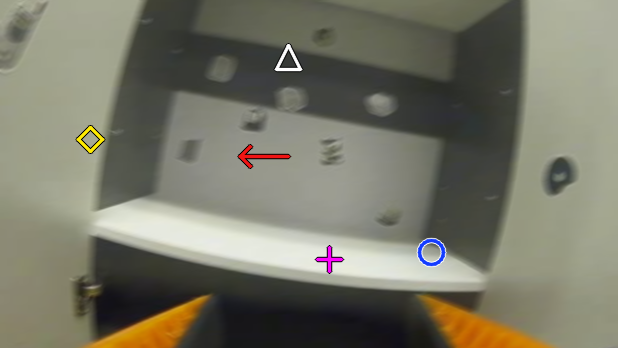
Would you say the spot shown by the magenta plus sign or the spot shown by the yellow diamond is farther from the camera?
spot shown by the magenta plus sign
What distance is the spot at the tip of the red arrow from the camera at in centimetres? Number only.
64.2
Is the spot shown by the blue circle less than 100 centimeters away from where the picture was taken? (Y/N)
Y
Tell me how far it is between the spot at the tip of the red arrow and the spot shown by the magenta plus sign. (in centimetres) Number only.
28.9
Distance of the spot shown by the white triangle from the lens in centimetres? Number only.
61.9
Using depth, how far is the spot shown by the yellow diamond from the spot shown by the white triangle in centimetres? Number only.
39.2
